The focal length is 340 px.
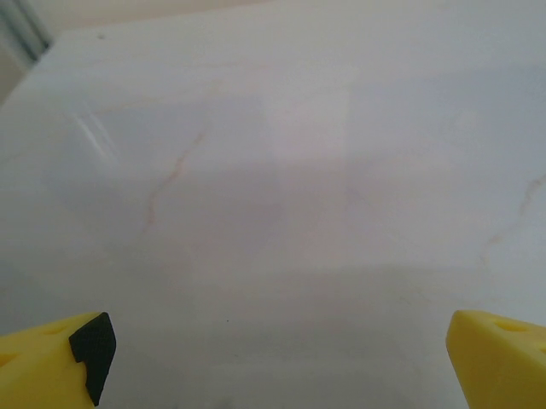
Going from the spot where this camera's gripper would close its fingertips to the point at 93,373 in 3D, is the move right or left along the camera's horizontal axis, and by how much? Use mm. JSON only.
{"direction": "left", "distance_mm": 48}

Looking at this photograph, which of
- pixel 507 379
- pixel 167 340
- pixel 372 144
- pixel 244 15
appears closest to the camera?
pixel 507 379

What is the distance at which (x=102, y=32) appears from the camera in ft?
1.263

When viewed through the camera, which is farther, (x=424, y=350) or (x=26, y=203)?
(x=26, y=203)

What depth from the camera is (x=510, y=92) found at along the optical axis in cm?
22.7

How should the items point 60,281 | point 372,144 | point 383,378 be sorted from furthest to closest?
point 372,144, point 60,281, point 383,378

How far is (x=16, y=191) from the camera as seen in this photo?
234 mm

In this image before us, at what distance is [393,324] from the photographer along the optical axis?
0.475 feet

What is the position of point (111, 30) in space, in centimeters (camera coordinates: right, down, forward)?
(-18.9, -20.3, 38.7)

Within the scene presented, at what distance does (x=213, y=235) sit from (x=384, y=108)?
0.482 feet

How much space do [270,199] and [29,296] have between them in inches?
5.53

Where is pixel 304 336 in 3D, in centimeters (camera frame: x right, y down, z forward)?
(1.3, 5.8, 14.7)

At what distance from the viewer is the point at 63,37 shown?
39.4cm

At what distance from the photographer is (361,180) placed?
0.646 ft

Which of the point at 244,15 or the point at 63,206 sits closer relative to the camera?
the point at 63,206

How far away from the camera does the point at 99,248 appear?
19.2 cm

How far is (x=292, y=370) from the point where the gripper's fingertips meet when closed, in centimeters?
5.7

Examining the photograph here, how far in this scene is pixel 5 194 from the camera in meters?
0.233

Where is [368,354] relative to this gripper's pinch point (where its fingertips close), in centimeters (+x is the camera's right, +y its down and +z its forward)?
(3.8, 2.8, 4.5)

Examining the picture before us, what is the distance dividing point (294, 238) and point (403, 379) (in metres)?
0.080

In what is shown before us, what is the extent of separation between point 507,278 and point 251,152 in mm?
157

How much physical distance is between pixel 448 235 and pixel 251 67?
21.2 cm

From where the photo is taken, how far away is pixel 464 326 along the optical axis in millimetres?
86

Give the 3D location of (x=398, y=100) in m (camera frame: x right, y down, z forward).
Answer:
(0.089, -0.073, 0.237)

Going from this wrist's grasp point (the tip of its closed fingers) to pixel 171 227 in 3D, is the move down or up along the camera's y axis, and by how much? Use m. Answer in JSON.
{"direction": "up", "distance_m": 0.022}

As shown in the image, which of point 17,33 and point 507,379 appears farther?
point 17,33

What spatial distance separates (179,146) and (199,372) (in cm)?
15.3
